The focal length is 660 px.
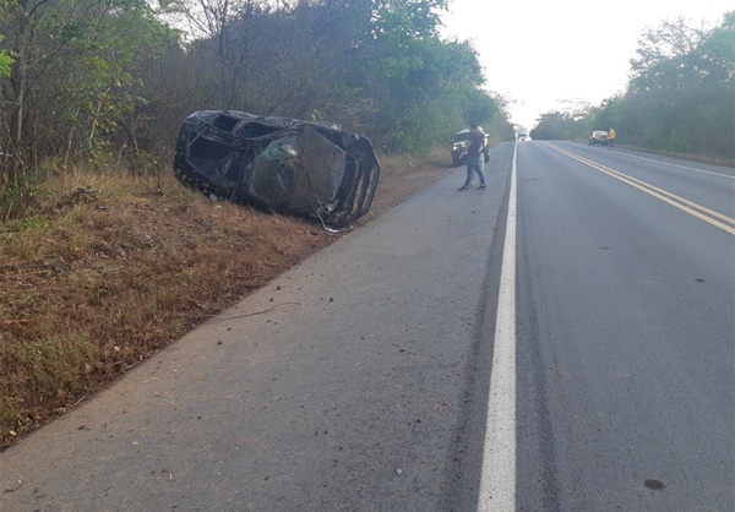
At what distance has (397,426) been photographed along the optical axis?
4.07 metres

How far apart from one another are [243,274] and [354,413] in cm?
416

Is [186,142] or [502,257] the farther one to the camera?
[186,142]

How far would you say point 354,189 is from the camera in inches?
491

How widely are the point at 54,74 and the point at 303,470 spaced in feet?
31.2

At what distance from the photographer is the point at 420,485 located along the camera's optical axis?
3.40 m

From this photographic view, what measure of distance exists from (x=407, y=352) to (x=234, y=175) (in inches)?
287

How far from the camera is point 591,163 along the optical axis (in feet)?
93.5

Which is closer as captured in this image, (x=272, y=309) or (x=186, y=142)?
(x=272, y=309)

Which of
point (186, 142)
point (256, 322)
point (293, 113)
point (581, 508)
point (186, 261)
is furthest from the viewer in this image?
point (293, 113)

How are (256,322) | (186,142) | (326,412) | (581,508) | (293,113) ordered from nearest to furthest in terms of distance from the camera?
(581,508) → (326,412) → (256,322) → (186,142) → (293,113)

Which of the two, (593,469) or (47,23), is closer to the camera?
(593,469)

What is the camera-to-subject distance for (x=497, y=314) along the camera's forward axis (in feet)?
20.7

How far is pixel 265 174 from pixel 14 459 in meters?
8.04

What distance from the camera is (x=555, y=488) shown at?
336 centimetres

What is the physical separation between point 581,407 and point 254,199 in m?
8.37

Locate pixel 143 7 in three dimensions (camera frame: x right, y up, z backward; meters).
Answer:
(-3.91, 4.34, -11.60)

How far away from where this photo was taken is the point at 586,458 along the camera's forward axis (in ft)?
11.9

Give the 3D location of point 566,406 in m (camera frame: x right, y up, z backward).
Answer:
(1.29, -0.97, -4.29)

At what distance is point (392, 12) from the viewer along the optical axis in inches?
1021

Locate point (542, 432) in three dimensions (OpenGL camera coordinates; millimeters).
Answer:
(1040, -1055, -3949)

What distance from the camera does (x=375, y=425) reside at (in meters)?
4.11

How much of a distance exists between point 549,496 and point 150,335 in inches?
155
